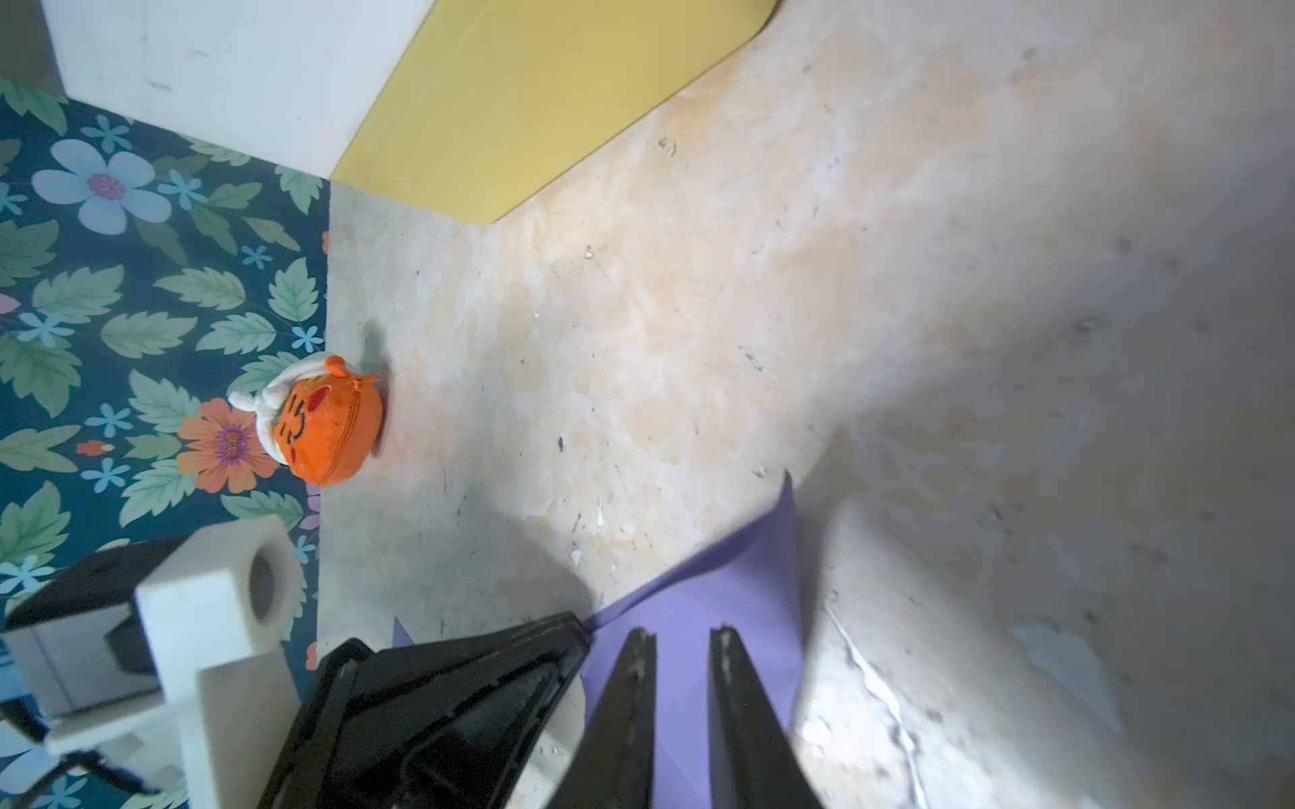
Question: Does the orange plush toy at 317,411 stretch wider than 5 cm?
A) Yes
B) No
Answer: A)

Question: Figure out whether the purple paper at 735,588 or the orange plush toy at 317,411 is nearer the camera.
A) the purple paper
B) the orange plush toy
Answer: A)

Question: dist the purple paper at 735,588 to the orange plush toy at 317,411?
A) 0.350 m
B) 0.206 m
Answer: A)

